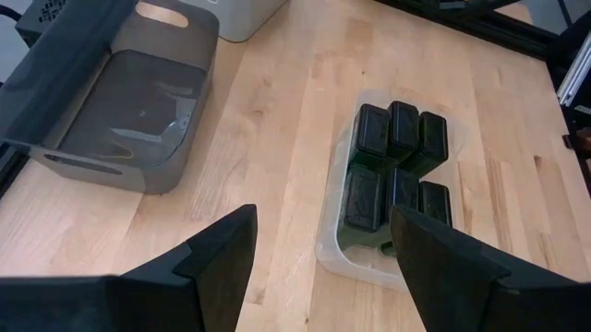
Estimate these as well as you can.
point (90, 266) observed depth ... 26.2 centimetres
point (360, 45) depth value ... 48.2 centimetres
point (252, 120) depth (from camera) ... 37.1 centimetres
